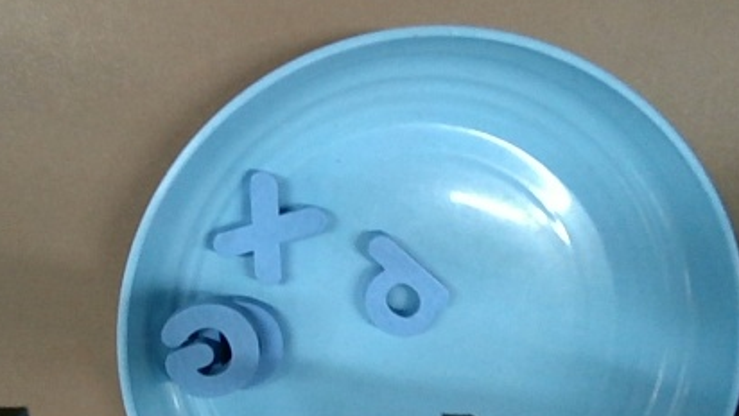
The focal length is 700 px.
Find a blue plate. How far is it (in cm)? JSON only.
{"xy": [634, 212], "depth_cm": 22.7}
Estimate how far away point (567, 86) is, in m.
0.215
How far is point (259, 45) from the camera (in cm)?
23.4
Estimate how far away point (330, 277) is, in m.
0.238
